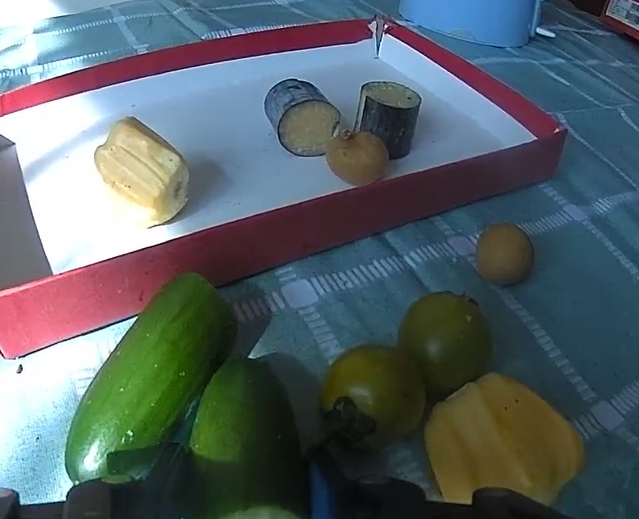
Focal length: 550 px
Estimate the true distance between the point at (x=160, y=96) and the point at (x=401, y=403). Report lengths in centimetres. It's about 26.5 centimetres.
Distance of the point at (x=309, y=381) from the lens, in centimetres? Around 19.3 centimetres.
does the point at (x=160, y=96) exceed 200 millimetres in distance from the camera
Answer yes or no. Yes
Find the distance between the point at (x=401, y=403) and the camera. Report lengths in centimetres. The point at (x=401, y=403) sits about 15.9 centimetres away.
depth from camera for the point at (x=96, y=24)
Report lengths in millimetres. 480 millimetres, roughly.
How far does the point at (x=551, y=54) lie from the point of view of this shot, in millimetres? Roughly 534 millimetres from the viewpoint.
